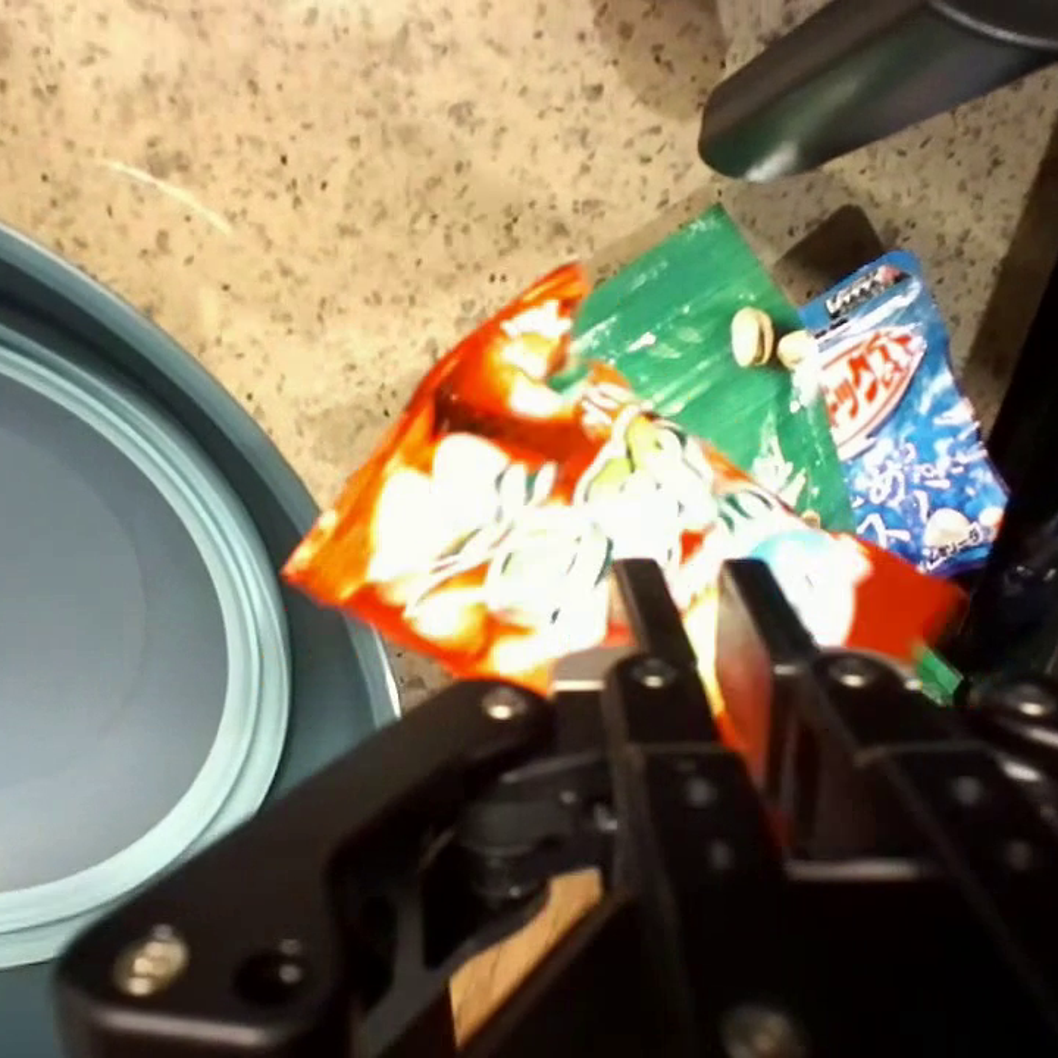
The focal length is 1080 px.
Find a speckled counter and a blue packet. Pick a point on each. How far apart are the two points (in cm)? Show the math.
Speckled counter: pixel (309, 177), depth ≈ 32.5 cm
Blue packet: pixel (908, 419), depth ≈ 35.2 cm
Offset in the image plane ≈ 20.3 cm
Depth offset = 35.2 - 32.5 = 2.7 cm
Distance = √(offset in the image plane² + depth offset²) = √(20.3² + 2.7²) = 20.5 cm
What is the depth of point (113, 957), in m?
0.083
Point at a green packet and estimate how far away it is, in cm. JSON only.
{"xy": [684, 346], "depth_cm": 33.1}
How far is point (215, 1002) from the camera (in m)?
0.081
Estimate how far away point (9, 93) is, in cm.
31.0
